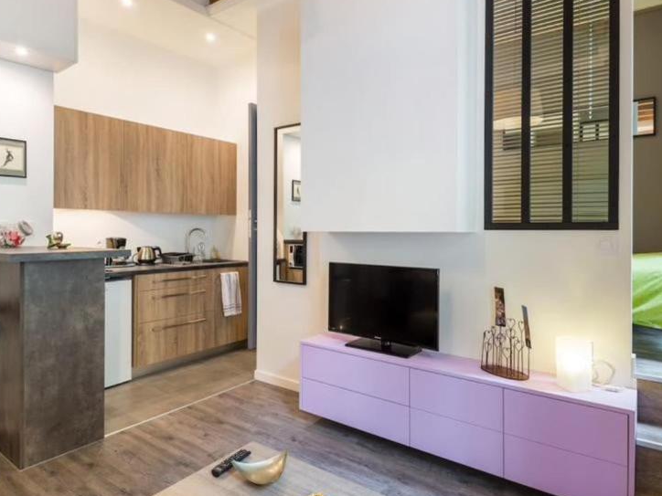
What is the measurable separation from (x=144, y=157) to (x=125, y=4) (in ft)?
4.45

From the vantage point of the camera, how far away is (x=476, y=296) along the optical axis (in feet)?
8.48

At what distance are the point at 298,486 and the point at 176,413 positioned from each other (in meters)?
1.85

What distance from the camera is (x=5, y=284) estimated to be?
242cm

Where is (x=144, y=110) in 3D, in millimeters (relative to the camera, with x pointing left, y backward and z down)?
(1983, -4445, -1479)

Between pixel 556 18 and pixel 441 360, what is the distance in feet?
6.80

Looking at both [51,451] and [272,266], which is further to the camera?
[272,266]

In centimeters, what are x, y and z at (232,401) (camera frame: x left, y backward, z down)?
(75, -330, 117)

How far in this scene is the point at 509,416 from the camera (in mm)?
2158

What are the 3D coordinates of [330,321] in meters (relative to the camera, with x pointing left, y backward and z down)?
(0.00, -3.01, 0.51)

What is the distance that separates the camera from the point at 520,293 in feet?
7.97

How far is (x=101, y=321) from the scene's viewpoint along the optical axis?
263cm

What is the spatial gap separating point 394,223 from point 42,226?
258cm

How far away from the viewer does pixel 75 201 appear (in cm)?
362

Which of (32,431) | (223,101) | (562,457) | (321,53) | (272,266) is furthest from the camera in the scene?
(223,101)

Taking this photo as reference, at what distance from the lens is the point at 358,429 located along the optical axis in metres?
2.78

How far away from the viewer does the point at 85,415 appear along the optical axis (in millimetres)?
2610

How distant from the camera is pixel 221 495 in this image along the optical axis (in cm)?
150

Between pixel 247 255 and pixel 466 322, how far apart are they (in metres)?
2.90

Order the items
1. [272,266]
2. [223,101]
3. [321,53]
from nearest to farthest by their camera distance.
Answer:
[321,53], [272,266], [223,101]

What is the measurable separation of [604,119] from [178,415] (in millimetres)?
3256

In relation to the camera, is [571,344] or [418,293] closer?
[571,344]

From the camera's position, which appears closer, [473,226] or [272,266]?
[473,226]
